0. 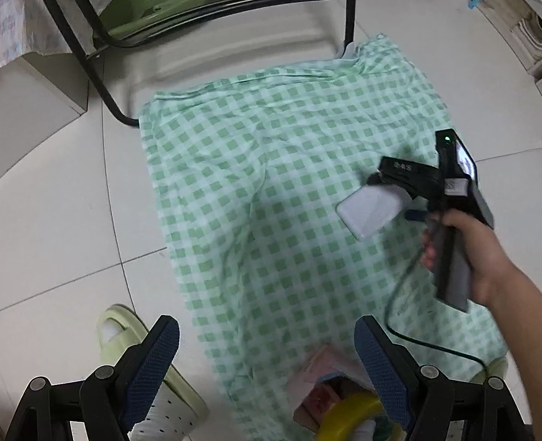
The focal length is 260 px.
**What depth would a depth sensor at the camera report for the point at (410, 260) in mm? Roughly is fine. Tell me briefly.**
329 mm from the camera.

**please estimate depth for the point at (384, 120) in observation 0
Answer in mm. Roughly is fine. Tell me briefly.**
349 mm.

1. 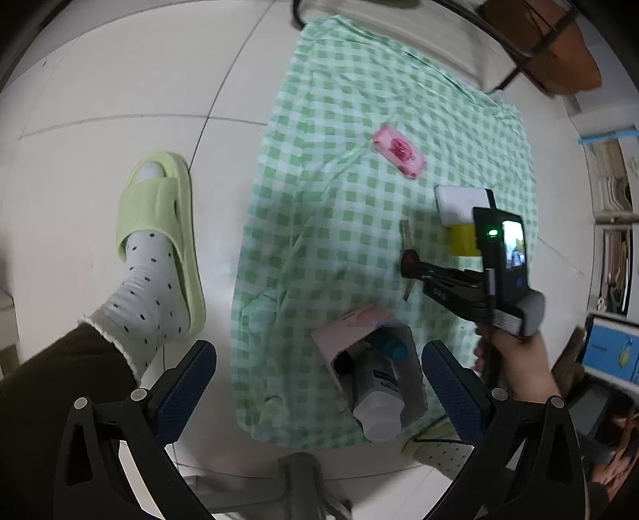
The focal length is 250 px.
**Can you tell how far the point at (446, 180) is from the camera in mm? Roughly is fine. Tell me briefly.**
306 mm.

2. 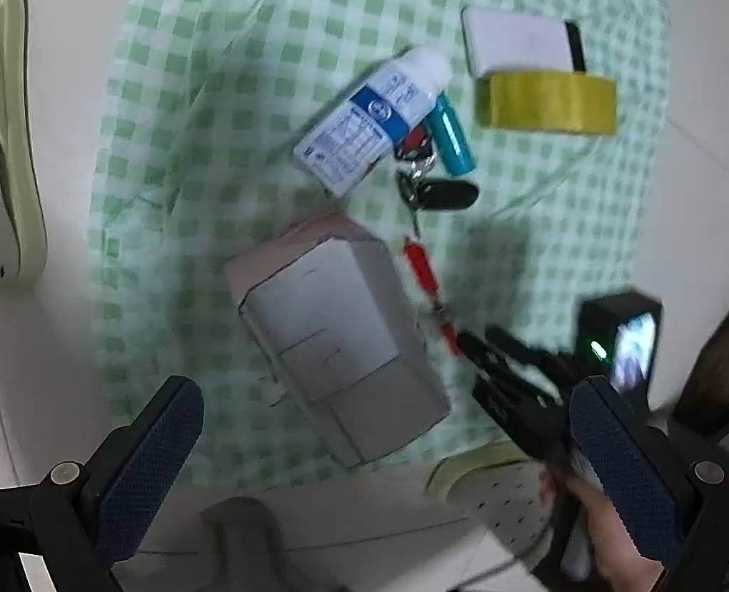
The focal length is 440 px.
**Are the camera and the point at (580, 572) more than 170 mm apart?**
yes

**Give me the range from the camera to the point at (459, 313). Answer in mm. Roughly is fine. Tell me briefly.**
437 mm, roughly.

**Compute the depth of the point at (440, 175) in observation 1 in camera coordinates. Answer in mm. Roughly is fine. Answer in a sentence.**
It's about 303 mm away.

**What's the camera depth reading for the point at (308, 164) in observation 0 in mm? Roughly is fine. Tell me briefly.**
343 mm from the camera.

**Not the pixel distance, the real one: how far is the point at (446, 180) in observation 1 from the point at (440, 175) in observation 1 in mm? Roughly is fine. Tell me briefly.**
Just about 13 mm.

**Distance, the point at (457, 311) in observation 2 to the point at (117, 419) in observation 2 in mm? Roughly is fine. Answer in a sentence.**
It's about 367 mm.

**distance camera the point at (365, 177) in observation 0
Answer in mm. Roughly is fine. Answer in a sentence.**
The point at (365, 177) in observation 0 sits about 340 mm away.

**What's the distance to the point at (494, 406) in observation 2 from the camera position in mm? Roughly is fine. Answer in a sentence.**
The depth is 356 mm.

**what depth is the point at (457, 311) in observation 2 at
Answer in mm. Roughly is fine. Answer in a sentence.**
The point at (457, 311) in observation 2 sits about 436 mm away.

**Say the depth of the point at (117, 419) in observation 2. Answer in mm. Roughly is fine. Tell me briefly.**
Roughly 387 mm from the viewpoint.

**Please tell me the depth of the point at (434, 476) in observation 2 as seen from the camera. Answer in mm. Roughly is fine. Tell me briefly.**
Roughly 506 mm.

